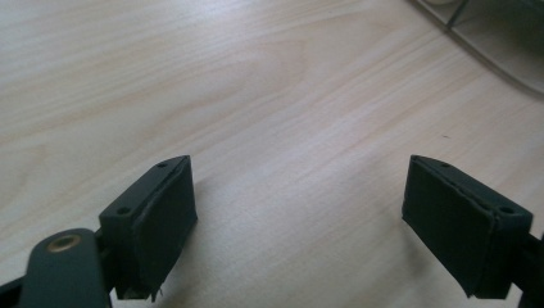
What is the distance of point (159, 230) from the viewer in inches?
2.71

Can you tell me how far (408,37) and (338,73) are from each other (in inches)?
2.06

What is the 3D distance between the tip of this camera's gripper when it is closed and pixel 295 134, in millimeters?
18

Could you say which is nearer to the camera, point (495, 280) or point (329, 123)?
point (495, 280)

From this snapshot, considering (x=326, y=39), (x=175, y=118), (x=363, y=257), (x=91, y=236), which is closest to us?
(x=91, y=236)

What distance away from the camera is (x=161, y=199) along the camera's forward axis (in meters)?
0.07

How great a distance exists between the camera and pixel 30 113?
0.12m

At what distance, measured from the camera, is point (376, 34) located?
15.4cm

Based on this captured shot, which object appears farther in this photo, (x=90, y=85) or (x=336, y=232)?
(x=90, y=85)

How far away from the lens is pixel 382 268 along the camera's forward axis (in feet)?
0.33

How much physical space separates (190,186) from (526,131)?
154mm

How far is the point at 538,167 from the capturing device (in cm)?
12.3

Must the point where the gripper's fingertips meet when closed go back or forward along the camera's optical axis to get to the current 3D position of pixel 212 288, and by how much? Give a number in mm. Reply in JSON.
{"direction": "back", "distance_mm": 21}

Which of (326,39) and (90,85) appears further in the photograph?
(326,39)

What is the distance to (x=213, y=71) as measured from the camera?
0.14 meters

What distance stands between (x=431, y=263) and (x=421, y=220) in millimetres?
28

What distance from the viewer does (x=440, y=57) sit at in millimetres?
150

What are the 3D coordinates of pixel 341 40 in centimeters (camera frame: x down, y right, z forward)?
(-6.2, 3.8, 15.0)

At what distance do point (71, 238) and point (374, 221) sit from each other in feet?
0.31

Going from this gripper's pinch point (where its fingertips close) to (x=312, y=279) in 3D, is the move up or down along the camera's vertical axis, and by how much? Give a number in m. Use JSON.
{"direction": "down", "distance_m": 0.036}

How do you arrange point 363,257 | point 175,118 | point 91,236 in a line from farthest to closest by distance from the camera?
1. point 175,118
2. point 363,257
3. point 91,236

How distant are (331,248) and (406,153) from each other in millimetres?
54

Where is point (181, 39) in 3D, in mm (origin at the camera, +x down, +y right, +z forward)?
(-59, -47, 143)

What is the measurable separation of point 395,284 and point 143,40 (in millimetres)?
157

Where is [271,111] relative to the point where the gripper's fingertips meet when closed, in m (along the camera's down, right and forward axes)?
(-0.027, -0.010, 0.013)

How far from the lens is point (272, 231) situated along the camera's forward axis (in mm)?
103

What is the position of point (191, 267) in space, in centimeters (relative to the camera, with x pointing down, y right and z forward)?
(3.9, -2.8, 9.5)
